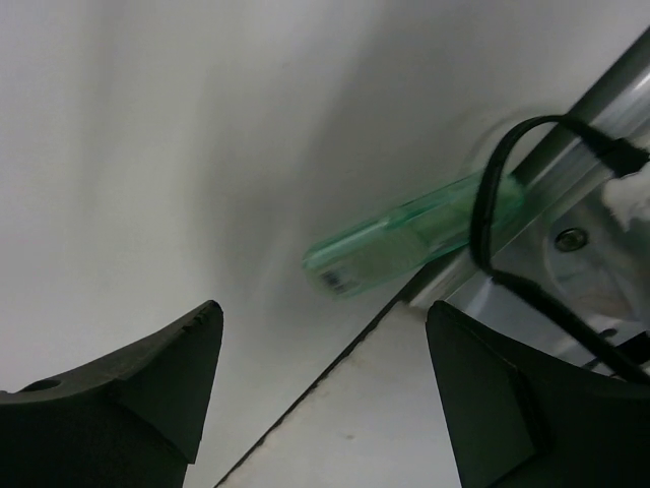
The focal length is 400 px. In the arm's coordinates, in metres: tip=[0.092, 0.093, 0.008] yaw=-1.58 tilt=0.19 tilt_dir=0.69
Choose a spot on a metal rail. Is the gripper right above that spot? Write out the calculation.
Metal rail: pixel (599, 112)
Going straight down, the gripper lands at: (328, 285)
Error right in the image: about 0.079 m
Error up in the image: about 0.069 m
Image right, in the arm's axes = (cos(yaw), sin(yaw)) = (cos(-1.58), sin(-1.58)) = (-0.009, -1.000)
Image up, in the arm's axes = (-sin(yaw), cos(yaw)) = (1.000, -0.009)
Move = error right * image right + error up * image up = 0.079 * (-0.009, -1.000) + 0.069 * (1.000, -0.009) = (0.068, -0.080) m
Goal = tip + move = (0.092, 0.093) + (0.068, -0.080) = (0.160, 0.013) m
Length of the move = sqrt(0.068^2 + (-0.080)^2) = 0.105 m
Lined up (within 0.02 m)? 0.105 >= 0.02, so no
